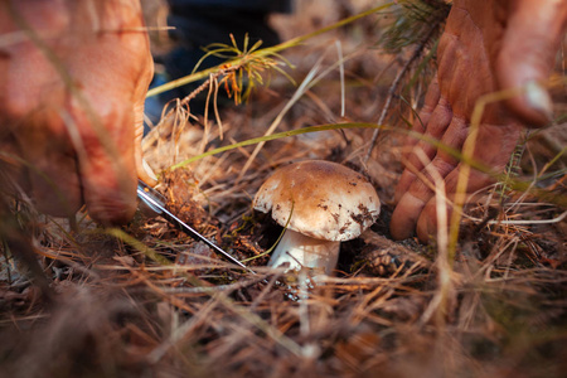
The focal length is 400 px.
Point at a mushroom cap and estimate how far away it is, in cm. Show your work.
Position in the image: (320, 199)
Edge pixels: (258, 190), (379, 209)
Size in the image = sqrt((379 - 258)^2 + (209 - 190)^2) = 122 px
Actual size: about 5.9 cm
Depth = focal length * actual size / size in the image = 400 * 5.9 / 122 = 19.3 cm
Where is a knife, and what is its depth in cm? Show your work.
Position in the image: (177, 222)
Edge pixels: (137, 188), (255, 274)
Size in the image = sqrt((255 - 137)^2 + (274 - 188)^2) = 146 px
Actual size: about 7.1 cm
Depth = focal length * actual size / size in the image = 400 * 7.1 / 146 = 19.5 cm
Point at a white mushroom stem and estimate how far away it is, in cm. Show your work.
Position in the image: (305, 252)
Edge pixels: (275, 250), (338, 256)
Size in the image = sqrt((338 - 275)^2 + (256 - 250)^2) = 63 px
Actual size: about 3.4 cm
Depth = focal length * actual size / size in the image = 400 * 3.4 / 63 = 21.6 cm
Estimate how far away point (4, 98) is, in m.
0.150
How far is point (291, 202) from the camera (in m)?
0.190
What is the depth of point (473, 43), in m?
0.185
